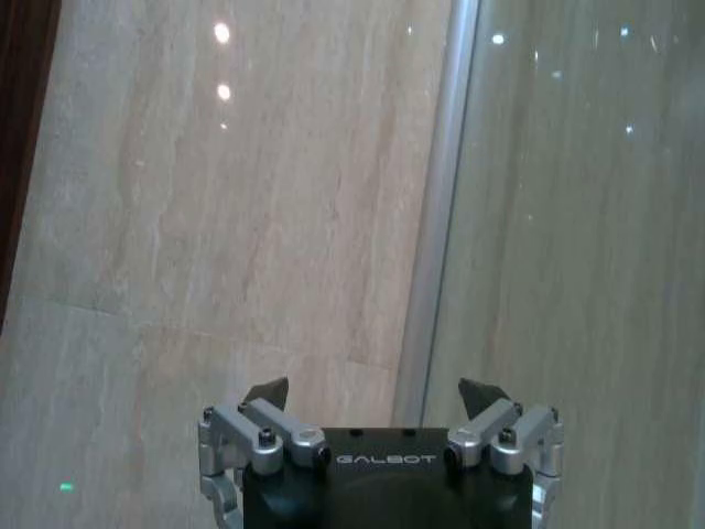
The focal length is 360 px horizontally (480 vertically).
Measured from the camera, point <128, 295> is 442 mm away.
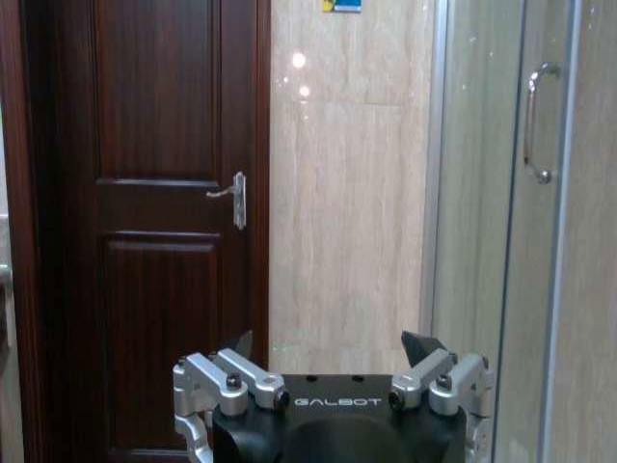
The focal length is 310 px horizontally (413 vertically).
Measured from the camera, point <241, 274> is 1132 mm away.
